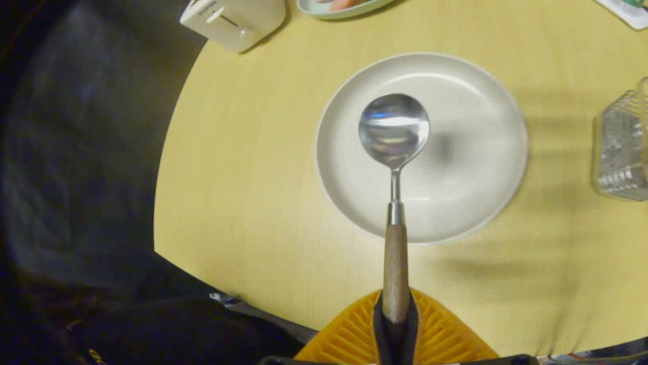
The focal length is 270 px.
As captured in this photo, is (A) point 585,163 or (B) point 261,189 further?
(B) point 261,189

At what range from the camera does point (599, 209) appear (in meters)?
0.15

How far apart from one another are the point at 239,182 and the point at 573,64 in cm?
47.5

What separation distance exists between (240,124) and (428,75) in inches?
11.12

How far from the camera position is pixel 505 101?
0.20 meters

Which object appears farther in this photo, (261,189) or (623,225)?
(261,189)

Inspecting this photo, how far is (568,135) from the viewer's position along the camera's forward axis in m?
0.18

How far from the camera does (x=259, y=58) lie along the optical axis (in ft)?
1.39

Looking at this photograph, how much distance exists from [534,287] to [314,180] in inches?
10.86

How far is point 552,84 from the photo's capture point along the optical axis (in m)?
0.19

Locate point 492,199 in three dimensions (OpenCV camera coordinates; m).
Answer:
(0.146, 0.017, 0.199)

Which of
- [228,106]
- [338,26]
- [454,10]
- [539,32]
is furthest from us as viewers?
[228,106]

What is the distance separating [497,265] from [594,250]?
0.366 feet

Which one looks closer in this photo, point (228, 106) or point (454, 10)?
point (454, 10)

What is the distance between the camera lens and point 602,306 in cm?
12.7

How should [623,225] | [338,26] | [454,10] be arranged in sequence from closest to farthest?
[623,225]
[454,10]
[338,26]

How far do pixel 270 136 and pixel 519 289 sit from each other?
0.37 meters

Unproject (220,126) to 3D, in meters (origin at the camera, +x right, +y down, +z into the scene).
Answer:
(-0.179, -0.105, 0.418)

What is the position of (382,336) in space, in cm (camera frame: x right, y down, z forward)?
(1.9, 7.1, 8.9)

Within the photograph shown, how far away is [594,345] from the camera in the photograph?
11.5 cm

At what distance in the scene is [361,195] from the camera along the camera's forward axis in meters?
0.27

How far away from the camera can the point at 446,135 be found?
242mm

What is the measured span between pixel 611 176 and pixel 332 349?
0.26 m
